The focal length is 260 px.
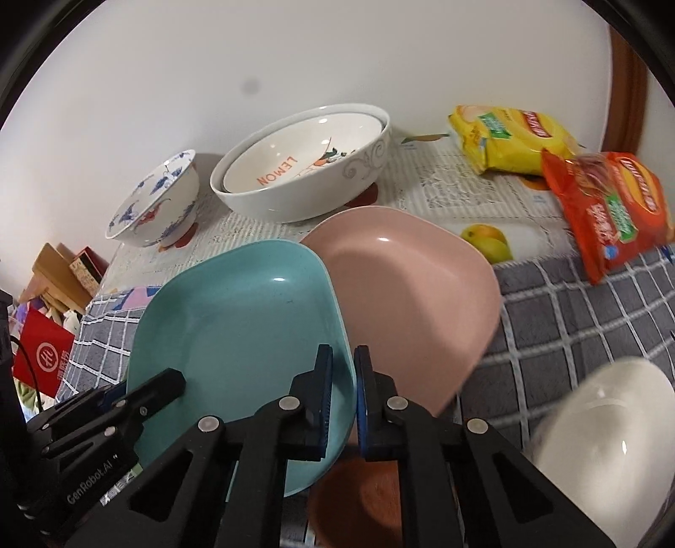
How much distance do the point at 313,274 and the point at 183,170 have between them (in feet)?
0.791

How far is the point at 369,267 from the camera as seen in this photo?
0.188m

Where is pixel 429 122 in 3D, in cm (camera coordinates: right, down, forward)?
(12.0, -22.9, 29.5)

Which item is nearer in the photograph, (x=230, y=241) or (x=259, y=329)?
(x=259, y=329)

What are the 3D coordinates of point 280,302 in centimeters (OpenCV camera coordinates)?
(-3.8, 0.9, 15.6)

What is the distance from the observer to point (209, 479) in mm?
46

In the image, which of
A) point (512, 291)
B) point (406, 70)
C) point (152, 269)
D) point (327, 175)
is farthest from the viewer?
point (152, 269)

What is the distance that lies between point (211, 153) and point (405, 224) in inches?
13.51

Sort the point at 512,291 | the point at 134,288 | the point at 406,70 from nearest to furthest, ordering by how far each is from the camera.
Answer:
the point at 512,291, the point at 406,70, the point at 134,288

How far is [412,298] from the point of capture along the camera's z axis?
167mm

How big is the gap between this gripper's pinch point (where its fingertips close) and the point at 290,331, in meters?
0.036

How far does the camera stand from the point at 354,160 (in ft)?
0.586

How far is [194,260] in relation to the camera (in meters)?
0.269

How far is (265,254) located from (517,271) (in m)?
0.177

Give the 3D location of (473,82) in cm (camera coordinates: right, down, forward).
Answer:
(17.5, -27.5, 23.5)

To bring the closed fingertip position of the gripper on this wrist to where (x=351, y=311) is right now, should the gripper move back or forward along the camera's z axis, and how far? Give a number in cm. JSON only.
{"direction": "forward", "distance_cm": 4.6}

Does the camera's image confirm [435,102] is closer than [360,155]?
No

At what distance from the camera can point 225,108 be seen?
279 mm

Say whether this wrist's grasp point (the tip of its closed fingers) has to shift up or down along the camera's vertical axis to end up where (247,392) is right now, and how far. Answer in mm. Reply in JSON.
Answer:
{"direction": "down", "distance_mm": 23}

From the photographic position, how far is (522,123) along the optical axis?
7.76 inches

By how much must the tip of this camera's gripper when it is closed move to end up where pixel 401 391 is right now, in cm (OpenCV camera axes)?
(3.2, 2.2, 0.6)

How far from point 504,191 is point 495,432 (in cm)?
24.0

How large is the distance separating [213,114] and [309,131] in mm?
157

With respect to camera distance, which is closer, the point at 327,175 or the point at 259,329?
the point at 259,329

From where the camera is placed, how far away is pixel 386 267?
0.606 feet

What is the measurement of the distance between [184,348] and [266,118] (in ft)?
1.037

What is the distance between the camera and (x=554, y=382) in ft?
0.372
